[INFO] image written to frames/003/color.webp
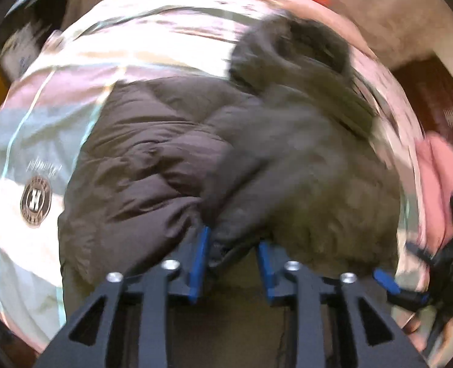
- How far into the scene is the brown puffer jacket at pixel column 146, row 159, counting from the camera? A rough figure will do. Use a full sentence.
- The distance between the lens and the brown puffer jacket at pixel column 146, row 159 is 14 cm.
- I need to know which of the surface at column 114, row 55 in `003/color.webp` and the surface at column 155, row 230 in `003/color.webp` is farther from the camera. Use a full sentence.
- In terms of distance to the camera, between the surface at column 114, row 55 in `003/color.webp` and the surface at column 155, row 230 in `003/color.webp` the larger belongs to the surface at column 114, row 55 in `003/color.webp`.
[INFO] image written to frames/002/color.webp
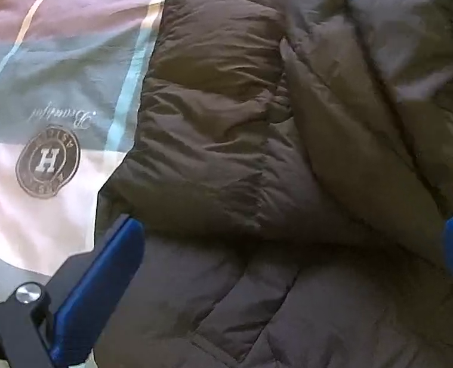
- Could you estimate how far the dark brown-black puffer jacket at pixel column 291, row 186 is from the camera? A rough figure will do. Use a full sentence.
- The camera sees the dark brown-black puffer jacket at pixel column 291, row 186 at a depth of 26 cm.
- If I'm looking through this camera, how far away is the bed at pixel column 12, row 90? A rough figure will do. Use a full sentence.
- The bed at pixel column 12, row 90 is at a depth of 39 cm.
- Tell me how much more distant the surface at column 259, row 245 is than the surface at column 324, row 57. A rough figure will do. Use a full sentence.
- Along the optical axis, the surface at column 259, row 245 is offset behind the surface at column 324, row 57 by 4 cm.
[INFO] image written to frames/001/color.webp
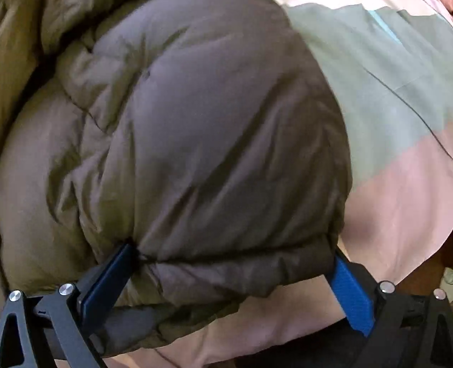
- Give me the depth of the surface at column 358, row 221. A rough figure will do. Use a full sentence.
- The camera sees the surface at column 358, row 221 at a depth of 12 cm.
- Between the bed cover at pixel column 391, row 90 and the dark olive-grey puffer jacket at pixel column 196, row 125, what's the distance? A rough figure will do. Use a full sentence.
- The segment joining the bed cover at pixel column 391, row 90 and the dark olive-grey puffer jacket at pixel column 196, row 125 has a length of 16 cm.
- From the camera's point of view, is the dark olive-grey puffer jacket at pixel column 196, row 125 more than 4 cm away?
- Yep
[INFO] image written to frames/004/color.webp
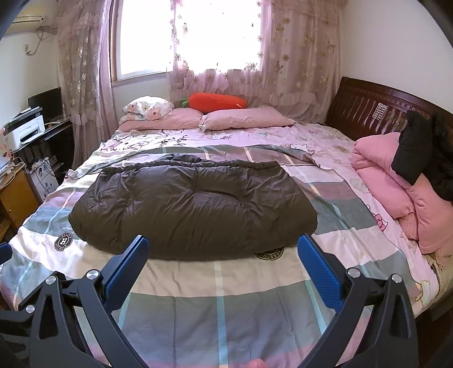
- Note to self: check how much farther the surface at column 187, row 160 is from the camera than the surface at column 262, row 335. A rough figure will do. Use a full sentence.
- Compared with the surface at column 262, row 335, the surface at column 187, row 160 is farther from the lens by 27 cm.
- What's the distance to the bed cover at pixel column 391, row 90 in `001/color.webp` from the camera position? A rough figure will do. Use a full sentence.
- The range from the camera to the bed cover at pixel column 391, row 90 in `001/color.webp` is 12 cm.
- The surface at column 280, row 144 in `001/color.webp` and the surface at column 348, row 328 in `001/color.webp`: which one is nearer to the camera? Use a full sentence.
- The nearer to the camera, of the surface at column 280, row 144 in `001/color.webp` and the surface at column 348, row 328 in `001/color.webp`, is the surface at column 280, row 144 in `001/color.webp`.
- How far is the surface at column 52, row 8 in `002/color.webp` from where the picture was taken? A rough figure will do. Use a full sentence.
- The surface at column 52, row 8 in `002/color.webp` has a depth from the camera of 44 cm.
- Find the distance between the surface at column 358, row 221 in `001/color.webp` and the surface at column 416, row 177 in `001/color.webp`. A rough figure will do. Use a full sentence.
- Measured in 3D, the distance from the surface at column 358, row 221 in `001/color.webp` to the surface at column 416, row 177 in `001/color.webp` is 7 cm.
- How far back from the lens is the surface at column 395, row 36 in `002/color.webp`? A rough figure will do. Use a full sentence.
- By my estimate, the surface at column 395, row 36 in `002/color.webp` is 22 cm from the camera.
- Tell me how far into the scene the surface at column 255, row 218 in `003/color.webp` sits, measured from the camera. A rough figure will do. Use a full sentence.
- The depth of the surface at column 255, row 218 in `003/color.webp` is 10 cm.
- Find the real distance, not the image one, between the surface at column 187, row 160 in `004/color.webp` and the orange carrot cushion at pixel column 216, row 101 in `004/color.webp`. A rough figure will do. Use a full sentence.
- Measured in 3D, the distance from the surface at column 187, row 160 in `004/color.webp` to the orange carrot cushion at pixel column 216, row 101 in `004/color.webp` is 106 cm.
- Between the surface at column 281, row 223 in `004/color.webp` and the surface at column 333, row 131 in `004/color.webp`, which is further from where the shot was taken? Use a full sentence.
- In terms of distance to the camera, between the surface at column 333, row 131 in `004/color.webp` and the surface at column 281, row 223 in `004/color.webp` the larger belongs to the surface at column 333, row 131 in `004/color.webp`.
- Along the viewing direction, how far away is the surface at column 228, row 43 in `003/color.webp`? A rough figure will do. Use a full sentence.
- The depth of the surface at column 228, row 43 in `003/color.webp` is 37 cm.
